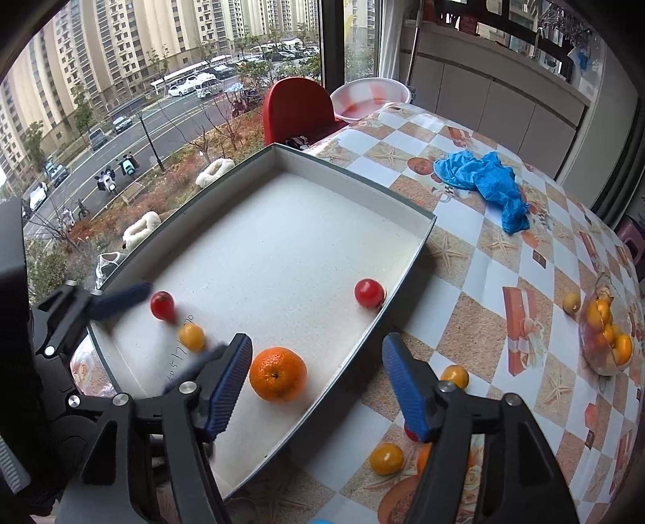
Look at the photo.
- How far is the blue cloth at pixel <484, 177> from me, looking through this camera in millimeters? No need to be exact.
= 262
- Find the distance between the orange at pixel <278, 374> and the camera. [millimeters] No need to be exact.
= 141
- whats closer to the camera the yellow fruit at pixel <192, 337> or the surface at <383, 75>
= yellow fruit at pixel <192, 337>
- closer to camera: the red chair at pixel <296, 107> or the pink basin at pixel <369, 99>?
= red chair
- Give me the depth of the red tomato at pixel <162, 305>. [millimeters] No need to be exact.
= 178
- what depth is the surface at <393, 362> at
[millimeters] No need to be exact.
= 102
- What's the distance to the surface at <475, 161> from the camera position in millimeters? No need to be exact.
= 293
- Which is closer: the surface at <496, 168>, the surface at <297, 464>?
= surface at <297, 464>
